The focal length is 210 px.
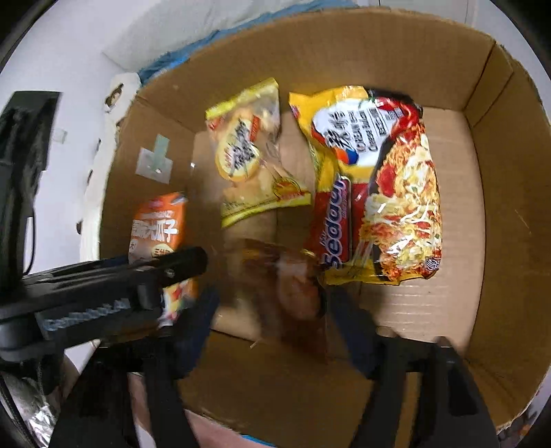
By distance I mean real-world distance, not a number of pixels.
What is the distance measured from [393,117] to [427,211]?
0.09 m

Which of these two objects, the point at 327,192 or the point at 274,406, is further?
the point at 327,192

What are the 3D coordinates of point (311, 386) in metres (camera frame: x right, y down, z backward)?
(0.031, 0.127, -0.141)

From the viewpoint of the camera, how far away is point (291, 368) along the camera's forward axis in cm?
17.1

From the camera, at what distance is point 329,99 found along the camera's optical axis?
0.603ft

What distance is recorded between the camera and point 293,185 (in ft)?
0.65

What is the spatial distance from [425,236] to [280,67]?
0.20m

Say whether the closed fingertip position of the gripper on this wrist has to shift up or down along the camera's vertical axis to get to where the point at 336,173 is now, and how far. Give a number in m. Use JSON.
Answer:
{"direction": "up", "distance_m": 0.082}

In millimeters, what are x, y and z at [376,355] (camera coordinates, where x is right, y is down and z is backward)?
(38, 46, -63)

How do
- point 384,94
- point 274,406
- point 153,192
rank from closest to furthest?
point 274,406 < point 384,94 < point 153,192

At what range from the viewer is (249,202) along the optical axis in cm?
21.2

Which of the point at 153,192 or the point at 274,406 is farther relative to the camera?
the point at 153,192

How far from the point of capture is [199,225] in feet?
0.86

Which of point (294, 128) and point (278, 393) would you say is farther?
point (294, 128)

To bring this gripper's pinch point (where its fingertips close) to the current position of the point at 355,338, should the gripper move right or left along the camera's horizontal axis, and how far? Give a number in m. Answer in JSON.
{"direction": "right", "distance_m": 0.033}

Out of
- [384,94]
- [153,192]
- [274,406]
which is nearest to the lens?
[274,406]

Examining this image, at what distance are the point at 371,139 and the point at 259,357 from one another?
0.762ft

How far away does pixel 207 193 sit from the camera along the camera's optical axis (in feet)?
0.85

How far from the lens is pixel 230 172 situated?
8.20 inches

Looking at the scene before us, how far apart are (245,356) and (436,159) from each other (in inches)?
11.23

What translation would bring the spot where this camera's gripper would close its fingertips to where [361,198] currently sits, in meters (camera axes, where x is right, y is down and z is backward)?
(0.065, -0.062, -0.020)

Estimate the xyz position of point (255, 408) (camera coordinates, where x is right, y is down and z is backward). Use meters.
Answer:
(-0.013, 0.125, -0.113)

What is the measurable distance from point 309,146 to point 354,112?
61mm

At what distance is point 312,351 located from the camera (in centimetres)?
19.2

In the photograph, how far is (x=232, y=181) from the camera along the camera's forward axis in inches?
8.25

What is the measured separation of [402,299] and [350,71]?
224mm

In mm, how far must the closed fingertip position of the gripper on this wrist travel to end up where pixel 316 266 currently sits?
54
